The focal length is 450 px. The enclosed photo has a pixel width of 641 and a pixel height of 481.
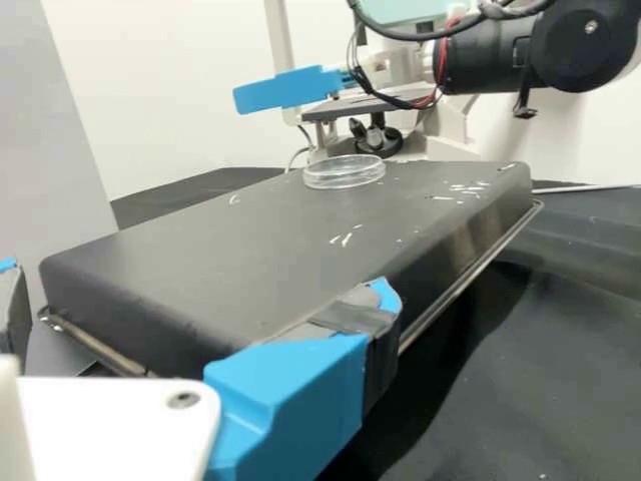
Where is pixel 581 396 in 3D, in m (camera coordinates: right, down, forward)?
(0.146, 0.085, 0.252)

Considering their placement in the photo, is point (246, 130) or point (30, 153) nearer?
point (30, 153)

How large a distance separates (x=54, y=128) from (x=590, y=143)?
0.655 meters

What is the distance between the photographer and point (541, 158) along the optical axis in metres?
0.683

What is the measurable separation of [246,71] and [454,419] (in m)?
0.855

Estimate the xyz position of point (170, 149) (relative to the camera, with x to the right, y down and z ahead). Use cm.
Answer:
(-31.9, -20.0, 97.3)

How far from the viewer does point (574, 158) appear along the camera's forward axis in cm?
65.6

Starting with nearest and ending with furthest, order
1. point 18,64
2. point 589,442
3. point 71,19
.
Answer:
1. point 589,442
2. point 18,64
3. point 71,19

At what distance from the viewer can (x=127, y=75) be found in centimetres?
89.4

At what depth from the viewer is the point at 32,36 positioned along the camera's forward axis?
13.07 inches

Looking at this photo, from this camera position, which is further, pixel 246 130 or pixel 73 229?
pixel 246 130

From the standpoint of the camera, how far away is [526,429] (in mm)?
236

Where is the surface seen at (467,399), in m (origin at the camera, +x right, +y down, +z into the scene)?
(0.086, 0.091, 0.261)

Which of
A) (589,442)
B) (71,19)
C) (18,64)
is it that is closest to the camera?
(589,442)

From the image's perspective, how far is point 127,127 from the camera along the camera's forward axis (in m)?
0.906

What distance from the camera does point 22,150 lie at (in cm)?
33.1

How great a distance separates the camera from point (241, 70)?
0.942 meters

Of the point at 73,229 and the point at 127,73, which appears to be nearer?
the point at 73,229

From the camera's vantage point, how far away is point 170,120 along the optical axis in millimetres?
965

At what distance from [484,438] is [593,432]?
0.053m

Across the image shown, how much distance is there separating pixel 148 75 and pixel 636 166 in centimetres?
86.7

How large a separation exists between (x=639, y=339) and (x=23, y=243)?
42.5 centimetres

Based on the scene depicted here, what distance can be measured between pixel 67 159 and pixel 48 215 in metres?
0.046
